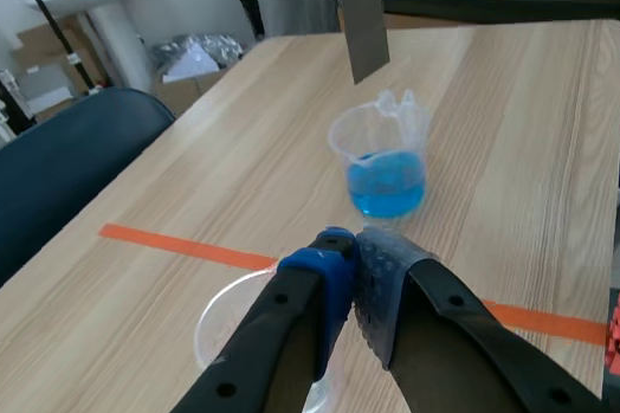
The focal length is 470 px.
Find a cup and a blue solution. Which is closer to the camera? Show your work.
Cup: at (379, 137), depth ≈ 48.0 cm
Blue solution: at (386, 187), depth ≈ 42.5 cm
Compare the depths: 42.5 < 48.0
Answer: blue solution
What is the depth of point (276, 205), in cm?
52.6
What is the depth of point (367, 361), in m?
0.361
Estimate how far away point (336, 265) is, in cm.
8.2
